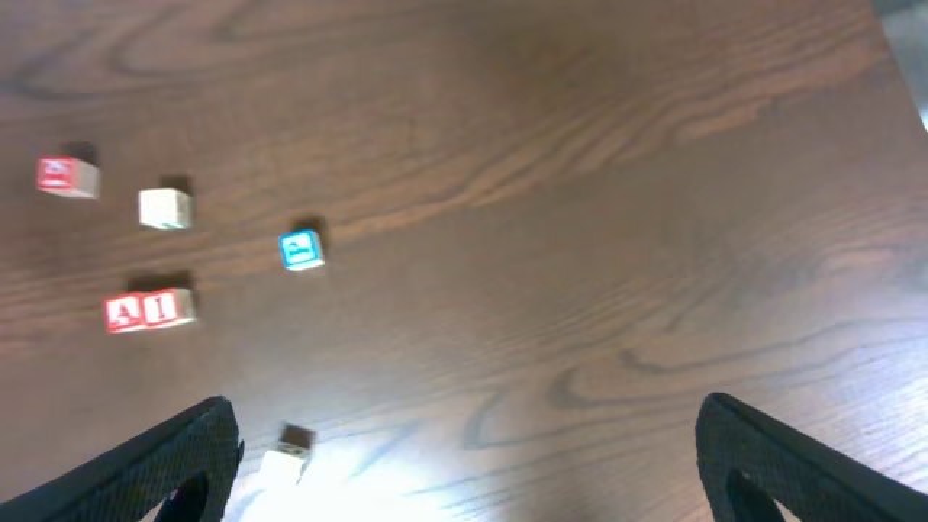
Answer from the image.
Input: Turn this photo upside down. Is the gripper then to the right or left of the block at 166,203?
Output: left
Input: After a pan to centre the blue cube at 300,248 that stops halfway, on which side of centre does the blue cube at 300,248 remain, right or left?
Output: left
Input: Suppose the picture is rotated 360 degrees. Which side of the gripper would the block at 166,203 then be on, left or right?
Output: left
